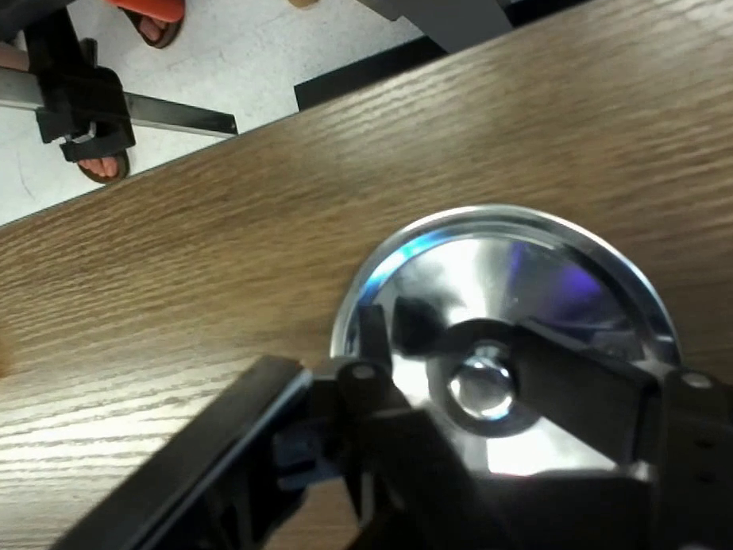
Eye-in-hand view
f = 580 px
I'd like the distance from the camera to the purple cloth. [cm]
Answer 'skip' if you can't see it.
skip
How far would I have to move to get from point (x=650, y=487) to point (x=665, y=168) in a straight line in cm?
About 9.5 centimetres.
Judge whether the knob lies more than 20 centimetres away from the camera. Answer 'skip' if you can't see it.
nope
